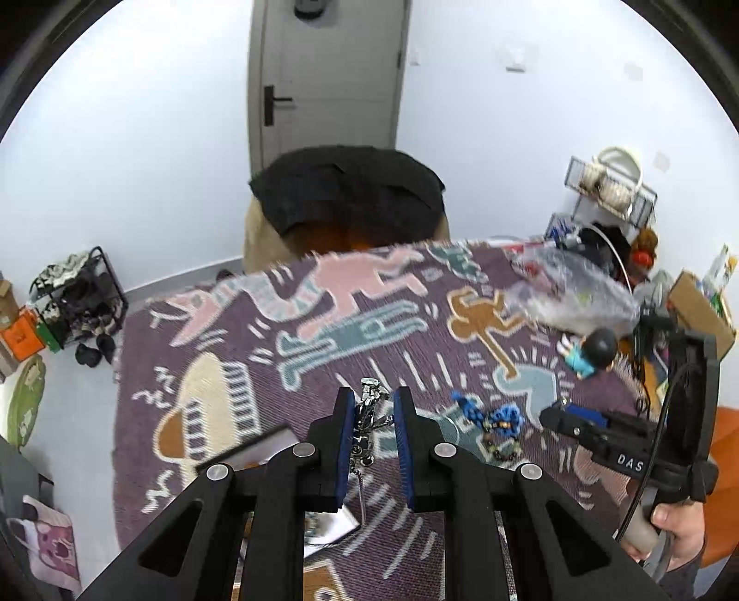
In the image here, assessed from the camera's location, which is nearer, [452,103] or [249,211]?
[249,211]

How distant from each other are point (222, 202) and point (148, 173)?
0.50 m

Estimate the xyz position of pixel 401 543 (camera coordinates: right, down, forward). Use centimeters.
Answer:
(2.8, 21.0, 20.9)

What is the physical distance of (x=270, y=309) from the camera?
1.369ft

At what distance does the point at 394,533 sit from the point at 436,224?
0.65 meters

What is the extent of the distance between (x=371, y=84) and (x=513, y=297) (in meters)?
1.54

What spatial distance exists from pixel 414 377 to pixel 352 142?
1573mm

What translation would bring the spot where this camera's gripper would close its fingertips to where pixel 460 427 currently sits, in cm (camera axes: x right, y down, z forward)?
(10.3, 8.9, 17.5)

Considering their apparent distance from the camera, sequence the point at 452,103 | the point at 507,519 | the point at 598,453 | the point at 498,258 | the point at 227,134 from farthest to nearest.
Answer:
1. the point at 227,134
2. the point at 452,103
3. the point at 498,258
4. the point at 598,453
5. the point at 507,519

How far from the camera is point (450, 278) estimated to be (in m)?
0.51

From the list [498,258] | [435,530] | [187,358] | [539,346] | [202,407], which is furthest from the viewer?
[498,258]

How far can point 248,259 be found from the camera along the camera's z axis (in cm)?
61.1

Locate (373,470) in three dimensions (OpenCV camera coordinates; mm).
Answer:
(2, 152, 264)

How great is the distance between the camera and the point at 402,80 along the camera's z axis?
1226 millimetres

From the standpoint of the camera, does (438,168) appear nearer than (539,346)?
No

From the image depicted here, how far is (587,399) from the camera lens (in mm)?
332

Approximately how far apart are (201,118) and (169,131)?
0.18 m

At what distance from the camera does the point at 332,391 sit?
0.33m

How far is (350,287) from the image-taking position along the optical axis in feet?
1.53

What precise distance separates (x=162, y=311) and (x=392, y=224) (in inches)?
20.25

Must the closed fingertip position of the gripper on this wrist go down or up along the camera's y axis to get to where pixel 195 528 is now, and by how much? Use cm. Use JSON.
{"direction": "down", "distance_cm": 1.9}

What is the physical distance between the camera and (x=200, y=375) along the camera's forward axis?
0.32 meters

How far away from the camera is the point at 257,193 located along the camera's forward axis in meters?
0.56

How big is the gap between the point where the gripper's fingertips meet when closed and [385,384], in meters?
0.22

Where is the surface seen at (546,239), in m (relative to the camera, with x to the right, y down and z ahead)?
(0.523, -0.245, 0.711)

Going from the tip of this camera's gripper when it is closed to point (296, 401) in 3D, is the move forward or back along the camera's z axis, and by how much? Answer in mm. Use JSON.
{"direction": "forward", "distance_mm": 183}
